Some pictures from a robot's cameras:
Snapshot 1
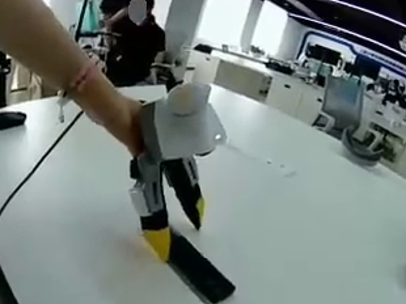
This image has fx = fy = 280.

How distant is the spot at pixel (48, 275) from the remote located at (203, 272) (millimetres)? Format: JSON {"value_mm": 191}
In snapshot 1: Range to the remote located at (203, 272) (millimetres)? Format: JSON {"value_mm": 306}
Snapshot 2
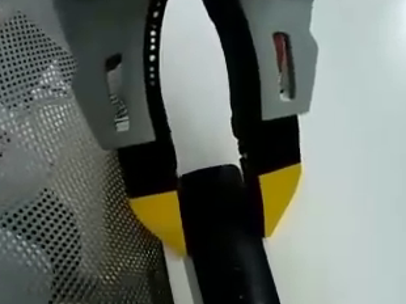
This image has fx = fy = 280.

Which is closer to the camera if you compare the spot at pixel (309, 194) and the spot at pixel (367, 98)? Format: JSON {"value": "spot at pixel (309, 194)"}
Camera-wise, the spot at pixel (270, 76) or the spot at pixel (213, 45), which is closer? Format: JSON {"value": "spot at pixel (270, 76)"}
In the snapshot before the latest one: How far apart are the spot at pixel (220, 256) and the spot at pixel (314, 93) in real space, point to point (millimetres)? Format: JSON {"value_mm": 2567}
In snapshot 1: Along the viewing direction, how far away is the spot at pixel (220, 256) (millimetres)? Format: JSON {"value_mm": 354}
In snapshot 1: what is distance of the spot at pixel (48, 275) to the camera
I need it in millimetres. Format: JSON {"value_mm": 266}
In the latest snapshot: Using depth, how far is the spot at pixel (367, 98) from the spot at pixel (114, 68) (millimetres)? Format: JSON {"value_mm": 200}
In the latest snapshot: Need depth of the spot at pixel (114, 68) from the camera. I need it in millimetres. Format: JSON {"value_mm": 88}
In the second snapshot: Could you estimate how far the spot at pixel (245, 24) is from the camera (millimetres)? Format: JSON {"value_mm": 89}
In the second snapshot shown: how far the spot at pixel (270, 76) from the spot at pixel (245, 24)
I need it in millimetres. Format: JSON {"value_mm": 22}
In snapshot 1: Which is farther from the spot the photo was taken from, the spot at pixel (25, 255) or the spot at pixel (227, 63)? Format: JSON {"value": "spot at pixel (227, 63)"}
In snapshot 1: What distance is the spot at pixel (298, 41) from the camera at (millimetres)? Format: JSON {"value_mm": 5544}
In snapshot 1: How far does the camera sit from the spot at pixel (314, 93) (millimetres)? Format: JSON {"value_mm": 2565}
